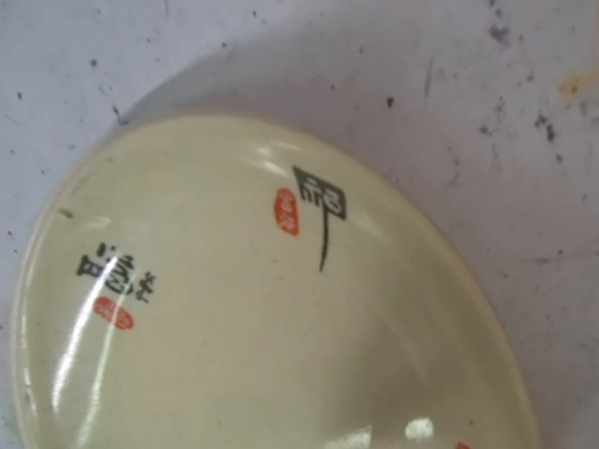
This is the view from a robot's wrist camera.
Range to pixel (212, 261)? I need it in inches. Tell me briefly.

Approximately 5.2 in.

I need to know if pixel (253, 353) is closer than 3 in to the camera. Yes or no?

No.

Tell which is farther away: pixel (389, 158) or pixel (6, 441). Tell me briefly.

The more distant is pixel (6, 441).

pixel (558, 423) further from lens than pixel (286, 313)
Yes or no?

No.

Quick one: depth of pixel (302, 424)? I need it in inches. Tell me briefly.

Maybe 4.9 in.

